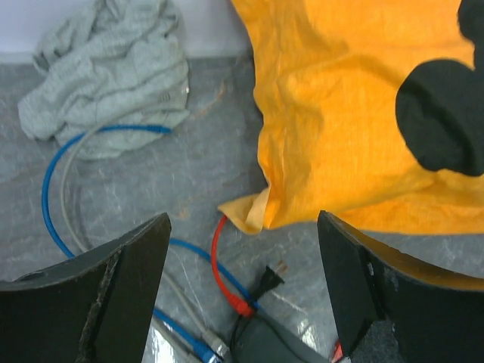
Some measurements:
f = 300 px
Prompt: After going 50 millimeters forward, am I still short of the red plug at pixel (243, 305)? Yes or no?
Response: No.

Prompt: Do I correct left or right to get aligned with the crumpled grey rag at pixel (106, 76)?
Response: left

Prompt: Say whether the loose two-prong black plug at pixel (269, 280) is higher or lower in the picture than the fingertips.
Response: Lower.

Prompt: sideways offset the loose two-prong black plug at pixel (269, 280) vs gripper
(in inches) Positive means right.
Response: 1.2

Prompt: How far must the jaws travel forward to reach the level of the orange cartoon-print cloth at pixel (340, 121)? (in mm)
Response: 173

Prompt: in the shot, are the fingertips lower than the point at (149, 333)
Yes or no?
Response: No.

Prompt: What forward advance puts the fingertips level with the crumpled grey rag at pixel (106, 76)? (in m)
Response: 0.269

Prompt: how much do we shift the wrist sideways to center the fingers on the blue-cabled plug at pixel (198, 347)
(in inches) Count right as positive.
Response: -2.0

